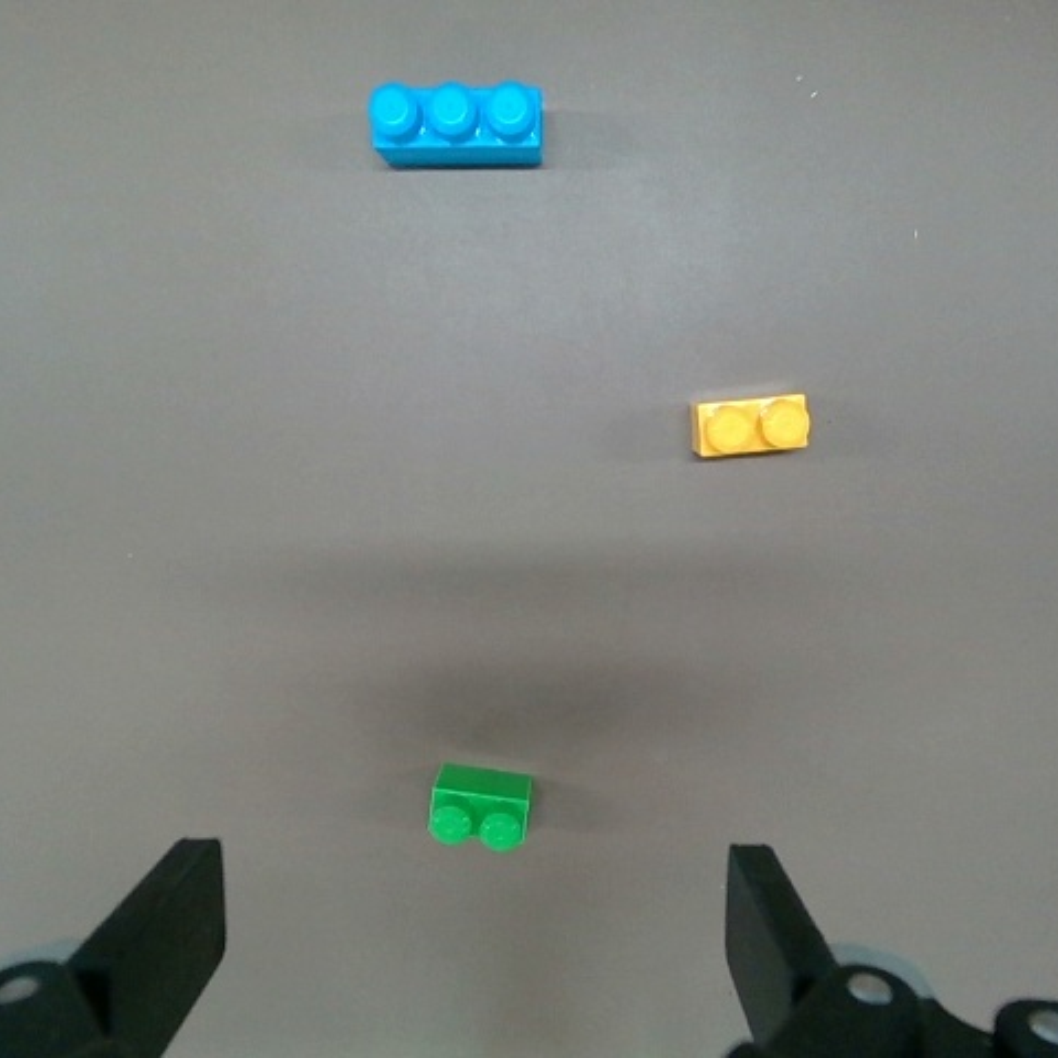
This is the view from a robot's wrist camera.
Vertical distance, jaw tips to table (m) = 0.390
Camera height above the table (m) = 0.538
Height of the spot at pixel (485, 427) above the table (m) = 0.000
